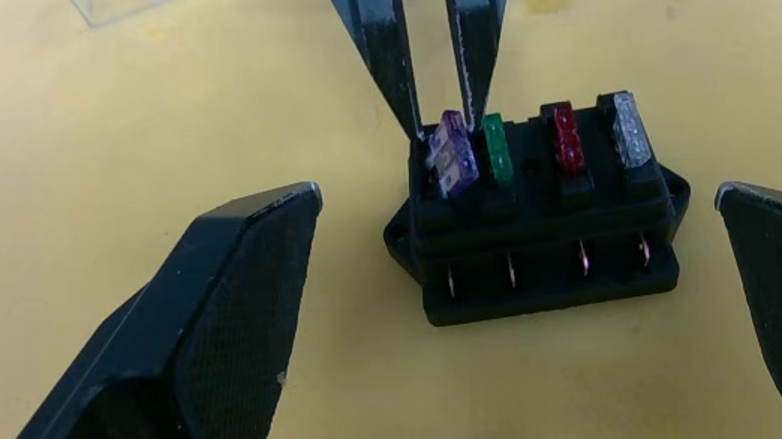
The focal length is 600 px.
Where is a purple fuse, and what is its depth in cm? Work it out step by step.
Pixel: (451, 156)
Opposite edges: (440, 125), (460, 193)
Apparent span = sqrt((460 - 440)^2 + (193 - 125)^2) = 71 px
Real span ≈ 1.8 cm
Distance = focal length * real span / apparent span = 600 * 1.8 / 71 = 15.2 cm
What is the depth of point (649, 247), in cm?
14.3
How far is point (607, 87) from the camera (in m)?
0.193
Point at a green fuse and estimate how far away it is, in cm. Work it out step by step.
Pixel: (498, 149)
Opposite edges: (489, 114), (506, 185)
Apparent span = sqrt((506 - 489)^2 + (185 - 114)^2) = 73 px
Real span ≈ 1.8 cm
Distance = focal length * real span / apparent span = 600 * 1.8 / 73 = 14.8 cm
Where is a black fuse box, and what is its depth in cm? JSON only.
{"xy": [550, 238], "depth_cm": 13.7}
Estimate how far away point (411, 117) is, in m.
0.145
